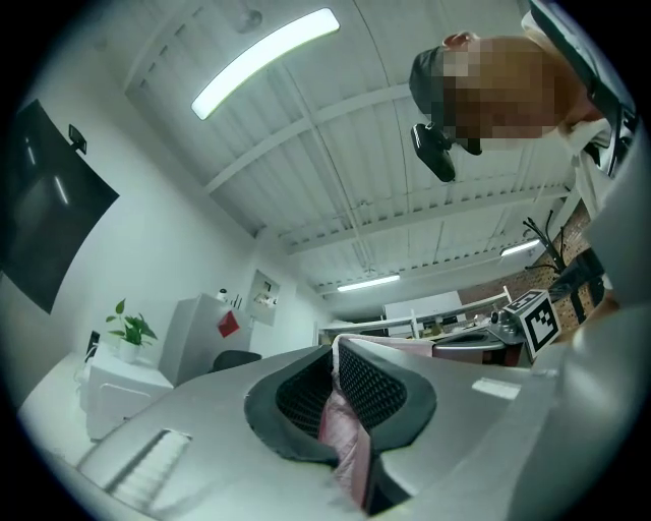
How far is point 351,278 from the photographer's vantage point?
135.45 inches

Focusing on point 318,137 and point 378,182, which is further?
point 378,182

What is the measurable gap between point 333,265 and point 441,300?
3.385 meters

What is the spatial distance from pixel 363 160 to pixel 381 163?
20.0 cm

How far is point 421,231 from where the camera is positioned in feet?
7.194

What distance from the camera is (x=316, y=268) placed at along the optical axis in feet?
10.262

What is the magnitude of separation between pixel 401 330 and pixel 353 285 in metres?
2.314

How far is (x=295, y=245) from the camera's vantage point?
2521mm

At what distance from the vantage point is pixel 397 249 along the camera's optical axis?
2.585 meters

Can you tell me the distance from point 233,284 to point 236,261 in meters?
0.299

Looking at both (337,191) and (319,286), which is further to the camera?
(319,286)

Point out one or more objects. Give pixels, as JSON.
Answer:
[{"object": "pink cloth", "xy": [341, 437]}]

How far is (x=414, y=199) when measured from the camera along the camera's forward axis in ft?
5.749

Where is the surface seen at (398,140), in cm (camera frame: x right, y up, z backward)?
(67.1, 119.2, -120.0)

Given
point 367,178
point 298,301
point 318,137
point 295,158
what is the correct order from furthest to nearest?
point 298,301, point 367,178, point 295,158, point 318,137

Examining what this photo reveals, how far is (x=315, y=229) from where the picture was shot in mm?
2250

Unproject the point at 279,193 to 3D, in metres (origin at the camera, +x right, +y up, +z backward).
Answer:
(-0.622, 0.848, -1.755)

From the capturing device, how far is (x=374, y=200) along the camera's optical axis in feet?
5.946
